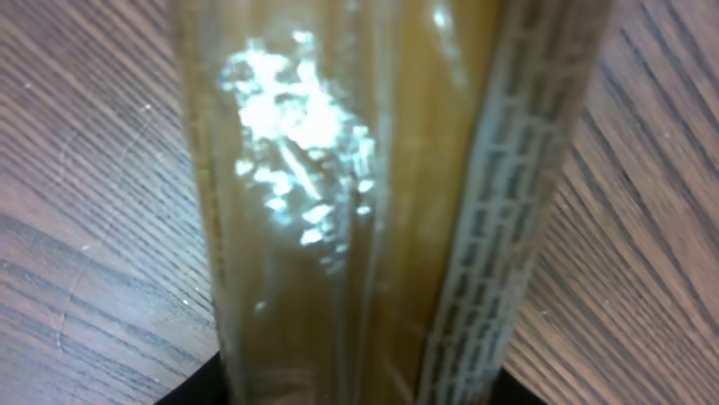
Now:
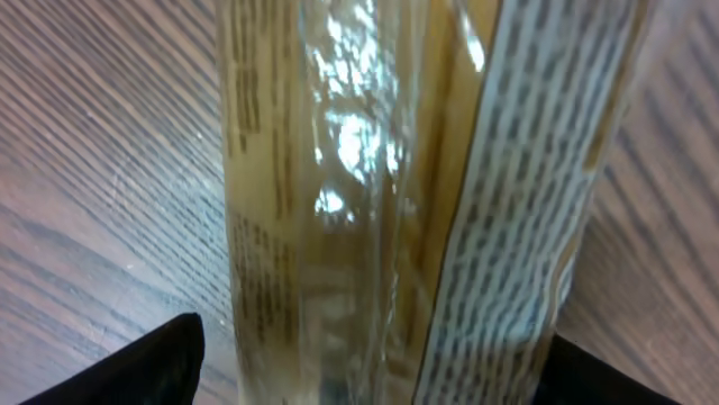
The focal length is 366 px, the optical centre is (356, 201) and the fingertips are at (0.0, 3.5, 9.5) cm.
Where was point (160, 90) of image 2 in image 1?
[101, 58]
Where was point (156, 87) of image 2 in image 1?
[97, 54]
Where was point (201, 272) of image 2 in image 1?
[160, 251]
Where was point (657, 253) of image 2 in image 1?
[613, 214]
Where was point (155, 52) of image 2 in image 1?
[92, 16]
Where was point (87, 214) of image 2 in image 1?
[35, 194]
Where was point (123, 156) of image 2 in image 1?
[68, 131]
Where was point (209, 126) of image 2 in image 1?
[159, 97]
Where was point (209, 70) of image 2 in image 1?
[155, 38]
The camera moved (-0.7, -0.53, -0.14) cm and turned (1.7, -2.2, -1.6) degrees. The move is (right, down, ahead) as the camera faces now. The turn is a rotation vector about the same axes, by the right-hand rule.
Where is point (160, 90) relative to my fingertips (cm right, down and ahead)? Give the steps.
Same point in image 1: (101, 58)
Lens distortion: small
Corrected for the turn = (101, 58) rotated by (-1.7, 2.2, 1.6) degrees = (128, 67)
Parallax in x = 128 − 160 = -32 px
Pixels from centre = 128 − 356 = -228 px
Depth = (focal length × move right − pixels from centre × move ahead) ÷ parallax = (366 × (-0.7) − (-228) × (-0.14)) ÷ (-32) = (-256.2 − 31.92) ÷ (-32) = -288.12 ÷ (-32) = 9.0 cm
Right of the camera = (x − centre x) × depth ÷ focal length = (160 − 356) × 9.0 ÷ 366 = -4.8 cm
Down from the camera = (y − centre y) × depth ÷ focal length = (90 − 201) × 9.0 ÷ 366 = -2.7 cm
From the fingertips = (right, down, depth) − fingertips = (-4.8, -2.7, 9.0) − (0.0, 3.5, 9.5) = (-4.8, -6.2, -0.5) cm
Would closing now pinch that exact spot? no
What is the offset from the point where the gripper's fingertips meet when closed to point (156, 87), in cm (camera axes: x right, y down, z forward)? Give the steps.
Same point in image 1: (97, 54)
Lens distortion: small
Corrected for the turn = (97, 54) rotated by (-1.7, 2.2, 1.6) degrees = (124, 63)
Parallax in x = 124 − 156 = -32 px
Pixels from centre = 124 − 356 = -232 px
Depth = (focal length × move right − pixels from centre × move ahead) ÷ parallax = (366 × (-0.7) − (-232) × (-0.14)) ÷ (-32) = (-256.2 − 32.48) ÷ (-32) = -288.68 ÷ (-32) = 9.0 cm
Right of the camera = (x − centre x) × depth ÷ focal length = (156 − 356) × 9.0 ÷ 366 = -4.9 cm
Down from the camera = (y − centre y) × depth ÷ focal length = (87 − 201) × 9.0 ÷ 366 = -2.8 cm
From the fingertips = (right, down, depth) − fingertips = (-4.9, -2.8, 9.0) − (0.0, 3.5, 9.5) = (-4.9, -6.3, -0.5) cm
Would closing now pinch that exact spot? no
